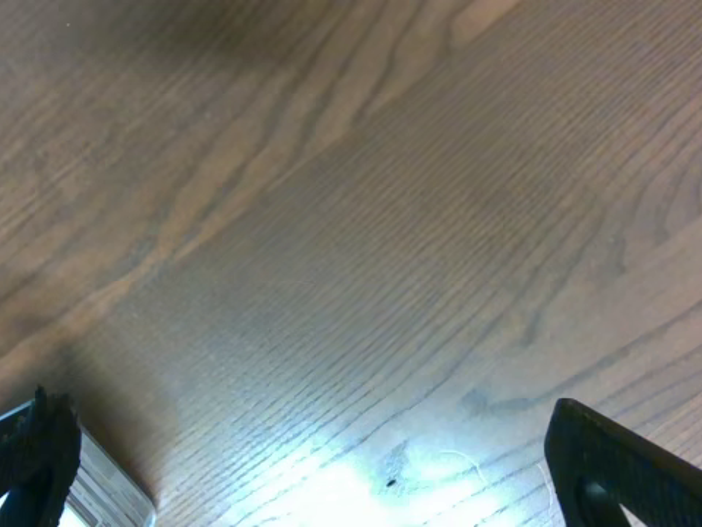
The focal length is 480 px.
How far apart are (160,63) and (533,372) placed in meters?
0.31

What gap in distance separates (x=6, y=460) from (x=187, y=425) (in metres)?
0.24

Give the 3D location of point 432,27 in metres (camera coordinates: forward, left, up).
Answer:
(0.298, -0.050, 0.147)

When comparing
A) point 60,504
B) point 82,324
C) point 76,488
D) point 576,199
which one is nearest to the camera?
point 60,504

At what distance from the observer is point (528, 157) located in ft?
1.01

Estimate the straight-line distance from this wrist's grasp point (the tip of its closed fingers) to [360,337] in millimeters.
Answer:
210

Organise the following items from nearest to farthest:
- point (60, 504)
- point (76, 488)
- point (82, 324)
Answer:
point (60, 504), point (76, 488), point (82, 324)

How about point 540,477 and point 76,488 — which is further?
point 540,477

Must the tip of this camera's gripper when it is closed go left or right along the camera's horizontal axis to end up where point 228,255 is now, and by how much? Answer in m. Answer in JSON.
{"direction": "left", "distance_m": 0.069}

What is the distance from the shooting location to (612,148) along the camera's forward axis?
0.31 m

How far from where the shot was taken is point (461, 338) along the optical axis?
1.019 feet

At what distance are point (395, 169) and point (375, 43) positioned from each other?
0.258ft

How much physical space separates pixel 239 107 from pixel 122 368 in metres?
0.18

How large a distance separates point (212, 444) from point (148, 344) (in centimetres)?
7.6

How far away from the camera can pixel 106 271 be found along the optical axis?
0.938ft

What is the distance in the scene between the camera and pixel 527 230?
31.1 centimetres

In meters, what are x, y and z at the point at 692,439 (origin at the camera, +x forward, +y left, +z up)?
(0.330, -0.224, -0.116)

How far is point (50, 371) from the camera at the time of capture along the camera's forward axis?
286 millimetres

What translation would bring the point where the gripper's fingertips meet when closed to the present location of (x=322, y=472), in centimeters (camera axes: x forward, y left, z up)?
(21.2, 1.1, -10.0)

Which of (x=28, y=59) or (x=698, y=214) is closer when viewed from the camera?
(x=28, y=59)

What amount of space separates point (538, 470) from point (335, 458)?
0.13 meters

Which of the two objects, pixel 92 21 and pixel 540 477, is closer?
pixel 92 21

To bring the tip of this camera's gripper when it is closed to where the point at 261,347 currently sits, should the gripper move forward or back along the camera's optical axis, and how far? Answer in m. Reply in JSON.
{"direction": "forward", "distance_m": 0.203}

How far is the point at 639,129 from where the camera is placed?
31.5cm

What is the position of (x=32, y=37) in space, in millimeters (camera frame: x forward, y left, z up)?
(273, 195, 139)

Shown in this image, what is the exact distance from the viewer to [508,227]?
310 millimetres

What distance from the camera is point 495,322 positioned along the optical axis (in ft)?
1.02
